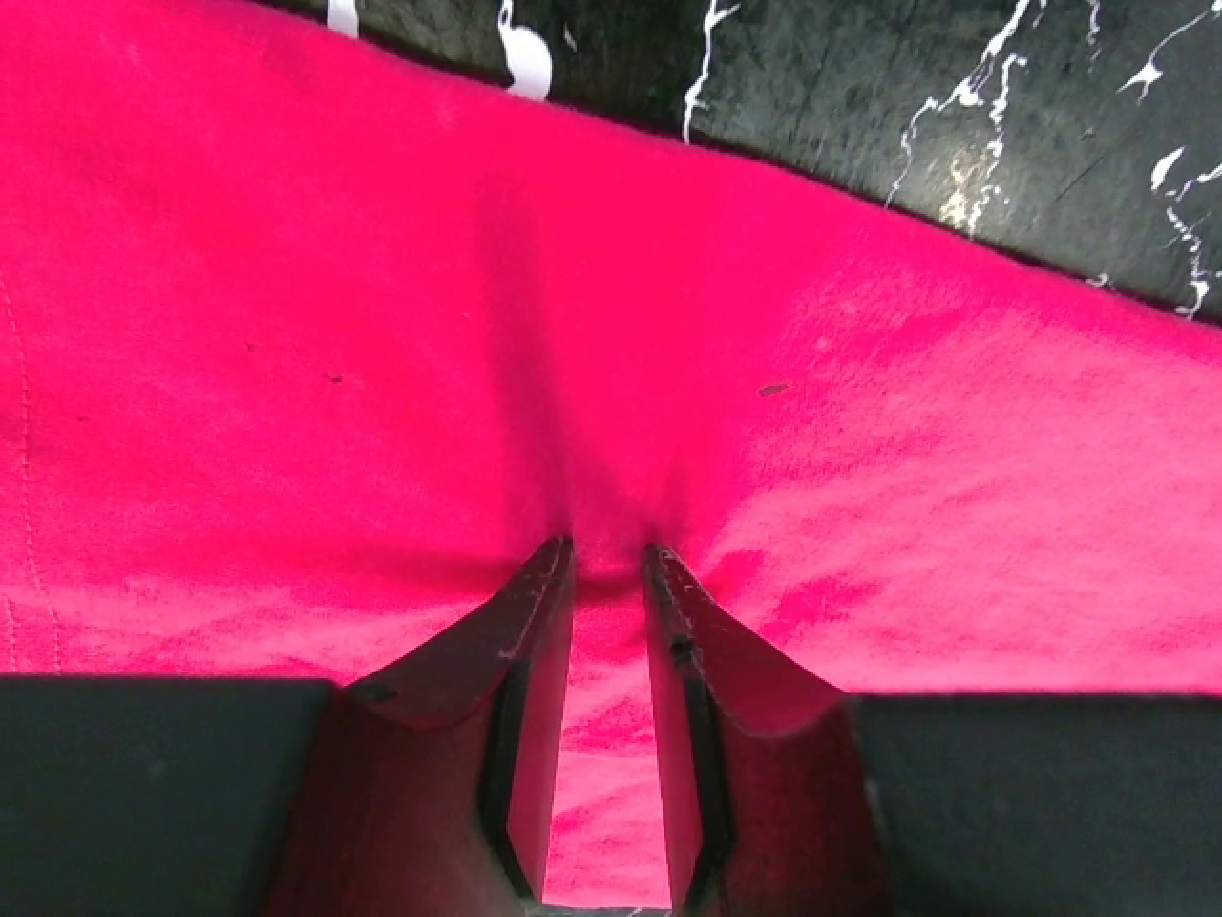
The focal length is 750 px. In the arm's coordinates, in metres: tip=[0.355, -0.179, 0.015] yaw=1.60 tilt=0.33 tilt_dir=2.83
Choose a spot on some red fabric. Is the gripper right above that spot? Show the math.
Red fabric: at (363, 323)
Where the gripper would land: (603, 559)
Offset right in the image: about -0.039 m
Offset up in the image: about 0.051 m
Image right, in the arm's axes = (cos(yaw), sin(yaw)) = (cos(1.60), sin(1.60)) = (-0.029, 1.000)
Image up, in the arm's axes = (-sin(yaw), cos(yaw)) = (-1.000, -0.029)
Move = offset right * image right + offset up * image up = -0.039 * (-0.029, 1.000) + 0.051 * (-1.000, -0.029) = (-0.050, -0.040) m
Goal = tip + move = (0.355, -0.179) + (-0.050, -0.040) = (0.305, -0.219) m
Length of the move = sqrt((-0.050)^2 + (-0.040)^2) = 0.064 m
Lined up (within 0.02 m)? 0.064 >= 0.02, so no
